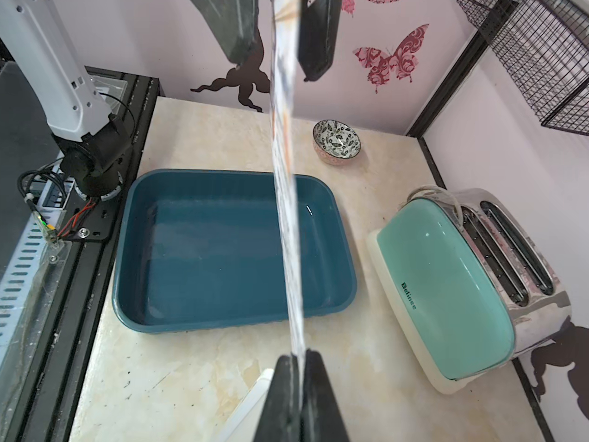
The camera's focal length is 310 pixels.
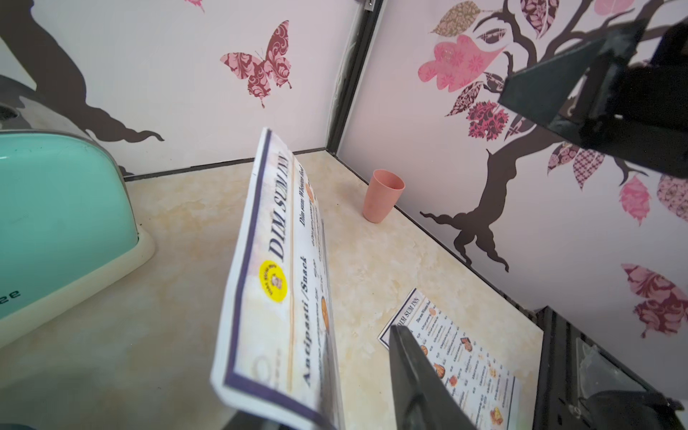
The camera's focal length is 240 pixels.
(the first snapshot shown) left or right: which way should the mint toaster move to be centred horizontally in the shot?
Left
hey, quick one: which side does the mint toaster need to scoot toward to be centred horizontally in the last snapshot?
Right
